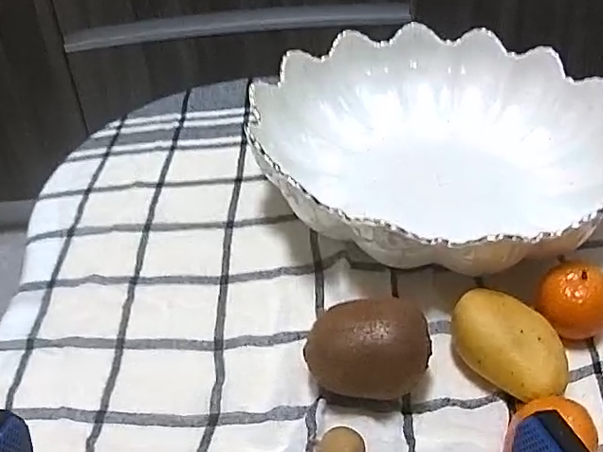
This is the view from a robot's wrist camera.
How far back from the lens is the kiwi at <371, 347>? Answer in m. 0.275
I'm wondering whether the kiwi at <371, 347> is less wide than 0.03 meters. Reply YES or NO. NO
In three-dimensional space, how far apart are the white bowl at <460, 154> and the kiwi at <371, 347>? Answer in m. 0.242
